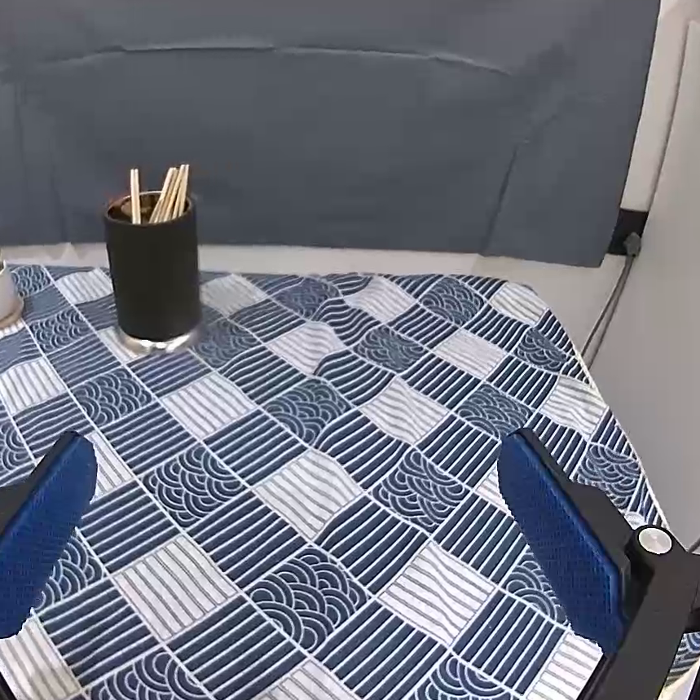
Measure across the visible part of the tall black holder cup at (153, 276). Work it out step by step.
Actual size: about 18.8 cm
Opposite edges: (147, 192), (159, 350)
Apparent size = sqrt((159 - 147)^2 + (350 - 192)^2) = 158 px
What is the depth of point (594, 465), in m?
0.435
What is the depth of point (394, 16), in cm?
58.7
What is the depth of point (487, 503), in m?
0.407
